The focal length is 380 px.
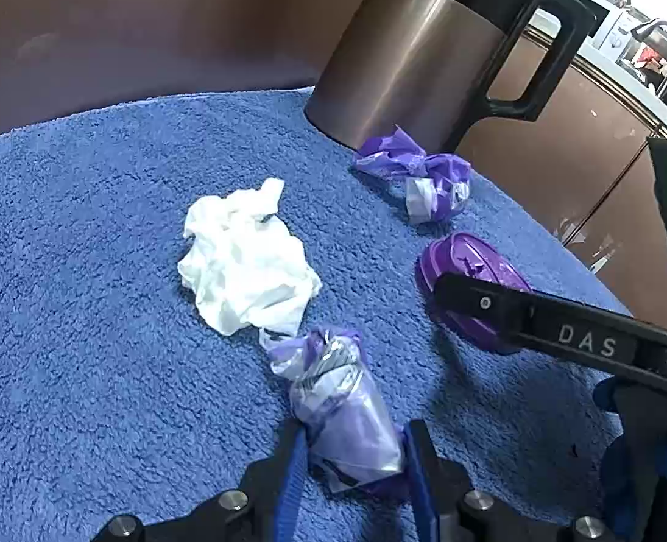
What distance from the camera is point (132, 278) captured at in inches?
5.68

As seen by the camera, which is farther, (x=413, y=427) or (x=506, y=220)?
(x=506, y=220)

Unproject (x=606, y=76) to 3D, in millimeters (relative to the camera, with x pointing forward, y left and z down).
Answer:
(672, -670, -540)

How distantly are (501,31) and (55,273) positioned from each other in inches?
14.06

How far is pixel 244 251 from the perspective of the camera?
0.470 ft

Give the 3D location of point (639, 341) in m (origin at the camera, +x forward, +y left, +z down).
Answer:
(0.091, -0.101, 0.019)

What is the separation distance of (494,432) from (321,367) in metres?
0.099

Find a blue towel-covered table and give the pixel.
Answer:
(27, 348)

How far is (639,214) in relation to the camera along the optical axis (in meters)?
0.741

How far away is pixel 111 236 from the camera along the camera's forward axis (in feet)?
0.512

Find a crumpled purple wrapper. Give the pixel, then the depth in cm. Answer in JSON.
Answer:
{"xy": [344, 421], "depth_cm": 10.4}

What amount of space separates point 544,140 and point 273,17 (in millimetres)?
816

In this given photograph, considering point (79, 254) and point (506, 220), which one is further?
point (506, 220)

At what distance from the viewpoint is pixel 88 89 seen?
0.233 metres

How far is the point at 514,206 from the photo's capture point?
1.278ft

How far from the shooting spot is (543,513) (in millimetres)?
124

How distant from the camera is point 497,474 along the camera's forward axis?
0.133m

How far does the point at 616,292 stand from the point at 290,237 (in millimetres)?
1070

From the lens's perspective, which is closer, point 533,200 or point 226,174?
point 226,174
